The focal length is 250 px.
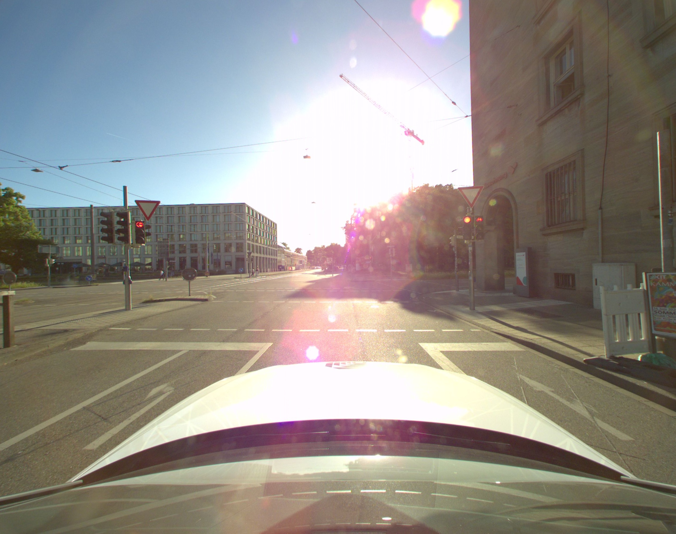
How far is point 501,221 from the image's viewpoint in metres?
13.7

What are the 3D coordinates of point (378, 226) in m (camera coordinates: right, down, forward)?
(6.60, -7.17, 47.27)

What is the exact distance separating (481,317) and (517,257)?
4699 millimetres

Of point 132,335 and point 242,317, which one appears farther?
point 242,317

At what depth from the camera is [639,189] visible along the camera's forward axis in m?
6.37

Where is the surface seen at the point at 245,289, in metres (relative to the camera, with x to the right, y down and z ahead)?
(-6.77, 1.63, 17.67)

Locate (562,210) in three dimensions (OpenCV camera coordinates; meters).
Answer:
(7.71, -1.92, 8.89)

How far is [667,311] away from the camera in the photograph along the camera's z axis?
3.48 metres

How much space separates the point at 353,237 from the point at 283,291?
32.9 metres

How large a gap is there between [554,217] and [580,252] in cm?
165

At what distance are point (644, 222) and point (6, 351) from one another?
544 inches

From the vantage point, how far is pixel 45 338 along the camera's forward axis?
552 cm

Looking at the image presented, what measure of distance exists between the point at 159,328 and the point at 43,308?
345 inches

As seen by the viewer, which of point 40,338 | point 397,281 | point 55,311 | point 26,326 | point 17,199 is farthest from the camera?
point 17,199

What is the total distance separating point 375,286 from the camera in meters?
19.0

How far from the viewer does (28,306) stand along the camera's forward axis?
1158 cm

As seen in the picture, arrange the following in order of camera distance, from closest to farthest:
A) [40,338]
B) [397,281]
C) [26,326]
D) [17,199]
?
1. [40,338]
2. [26,326]
3. [397,281]
4. [17,199]

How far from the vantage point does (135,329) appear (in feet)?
21.0

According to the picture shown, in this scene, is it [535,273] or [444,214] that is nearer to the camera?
[535,273]

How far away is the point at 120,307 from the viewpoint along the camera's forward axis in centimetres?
1037

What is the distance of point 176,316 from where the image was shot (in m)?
8.09

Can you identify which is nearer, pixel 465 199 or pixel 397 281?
pixel 465 199

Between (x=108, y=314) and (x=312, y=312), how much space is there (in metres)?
6.75
